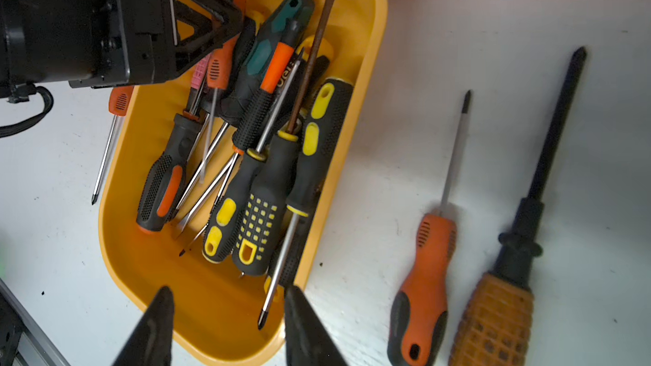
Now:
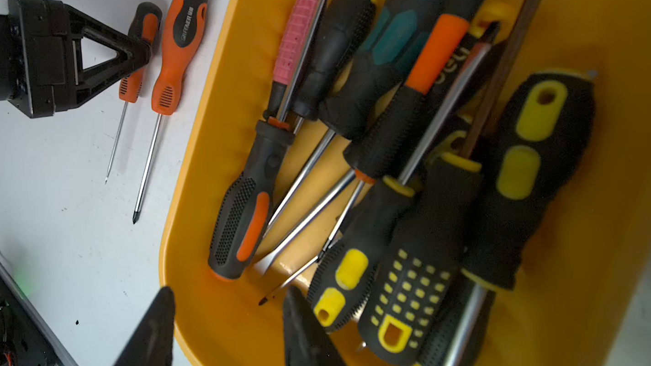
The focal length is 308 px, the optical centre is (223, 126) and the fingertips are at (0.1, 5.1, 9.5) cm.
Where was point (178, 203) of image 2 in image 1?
[112, 177]
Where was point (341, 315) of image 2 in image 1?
[220, 246]
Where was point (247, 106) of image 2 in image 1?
[171, 105]
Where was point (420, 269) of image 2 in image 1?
[260, 205]
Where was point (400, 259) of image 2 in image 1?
[250, 200]
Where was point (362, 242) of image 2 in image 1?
[233, 193]
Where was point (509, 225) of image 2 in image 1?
[307, 171]
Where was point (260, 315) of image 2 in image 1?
[174, 259]
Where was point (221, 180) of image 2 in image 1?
[147, 159]
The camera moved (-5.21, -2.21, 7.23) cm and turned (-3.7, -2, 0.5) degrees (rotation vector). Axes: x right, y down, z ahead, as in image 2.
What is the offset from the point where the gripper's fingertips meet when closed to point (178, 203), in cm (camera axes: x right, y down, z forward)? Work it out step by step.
Same point in image 1: (112, 177)
Lens distortion: small
Without the rotation = (112, 177) rotated by (3.7, 2, -0.5) degrees = (125, 157)
Disparity in x = 125 − 178 = -53 px
Pixels from centre = 125 − 223 = -98 px
Depth = (focal length × move right − pixels from centre × move ahead) / disparity = (308 × (-5.21) − (-98) × 7.23) / (-53) = (-1604.68 − (-708.54)) / (-53) = -896.14 / (-53) = 16.9 cm
Right of the camera ≈ -2.4 cm
Down from the camera ≈ 3.9 cm
Offset = (right, down, depth) − fingertips = (-2.4, 3.9, 16.9) − (0.1, 5.1, 9.5) = (-2.5, -1.2, 7.4) cm
Between the fingers? no
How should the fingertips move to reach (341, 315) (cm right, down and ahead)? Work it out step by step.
Same point in image 1: (220, 246)
Lens distortion: small
Without the rotation = (220, 246) rotated by (3.7, 2, -0.5) degrees = (232, 224)
Disparity in x = 232 − 341 = -109 px
Pixels from centre = 232 − 223 = 9 px
Depth = (focal length × move right − pixels from centre × move ahead) / disparity = (308 × (-5.21) − 9 × 7.23) / (-109) = (-1604.68 − 65.07) / (-109) = -1669.75 / (-109) = 15.3 cm
Right of the camera ≈ 5.9 cm
Down from the camera ≈ 8.8 cm
Offset = (right, down, depth) − fingertips = (5.9, 8.8, 15.3) − (0.1, 5.1, 9.5) = (5.8, 3.7, 5.8) cm
Between the fingers? no
